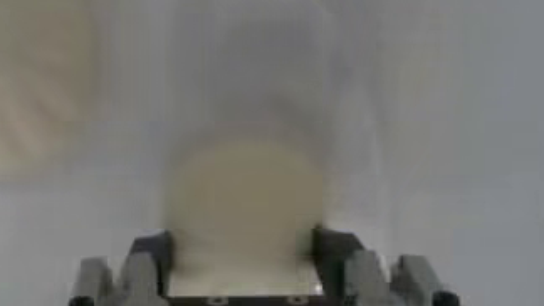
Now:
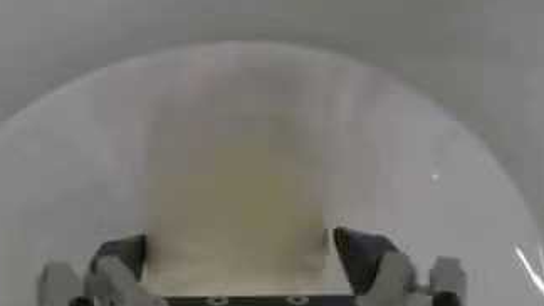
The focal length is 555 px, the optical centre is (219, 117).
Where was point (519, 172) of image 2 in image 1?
[342, 2]
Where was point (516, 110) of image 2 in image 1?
out of view
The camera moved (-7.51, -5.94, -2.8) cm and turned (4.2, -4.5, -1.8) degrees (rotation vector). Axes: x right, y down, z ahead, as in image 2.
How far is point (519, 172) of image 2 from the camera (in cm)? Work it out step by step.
Same point in image 1: (342, 2)
Lens distortion: small
Without the rotation = (342, 2) rotated by (-4.2, 4.5, 1.8) degrees = (390, 47)
Parallax in x = 390 - 519 = -129 px
Pixels from centre = 390 - 219 = 171 px
Depth = (focal length * move right - pixels from centre * move ahead) / parallax = (555 * (-7.51) - 171 * (-2.8)) / (-129) = (-4168.05 - (-478.8)) / (-129) = -3689.25 / (-129) = 28.6 cm
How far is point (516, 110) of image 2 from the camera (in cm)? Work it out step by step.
Same point in image 1: out of view, so can't triangulate
Estimated depth: about 27.8 cm
